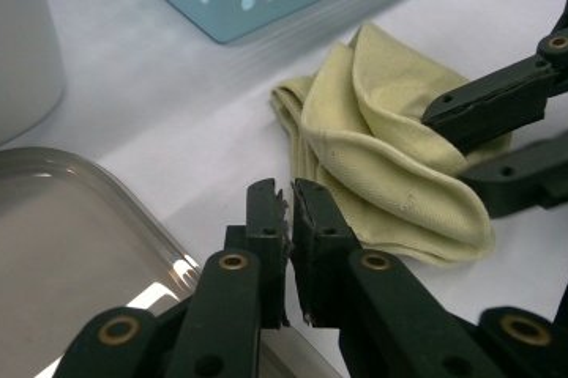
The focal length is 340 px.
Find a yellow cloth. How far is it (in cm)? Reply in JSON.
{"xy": [385, 163], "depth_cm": 9.9}
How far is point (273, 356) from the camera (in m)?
0.100
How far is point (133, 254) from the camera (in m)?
0.108
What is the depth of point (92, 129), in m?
0.130
